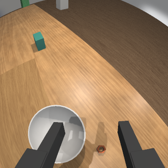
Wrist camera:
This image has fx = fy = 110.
**is the nut left of the jaws
Format: JSON**
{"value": false}

**What's the approach-axis offset to the bowl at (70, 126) from the fingertips in m? Format: JSON**
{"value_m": 0.102}

**Along the gripper's axis, how far is the nut ahead of the jaws in m? Format: JSON**
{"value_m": 0.066}

**Give the up/down error between the gripper's forward axis and the nut, measured in the wrist camera view. Measure in m. Format: JSON Use signs: + is up.**
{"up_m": -0.120}

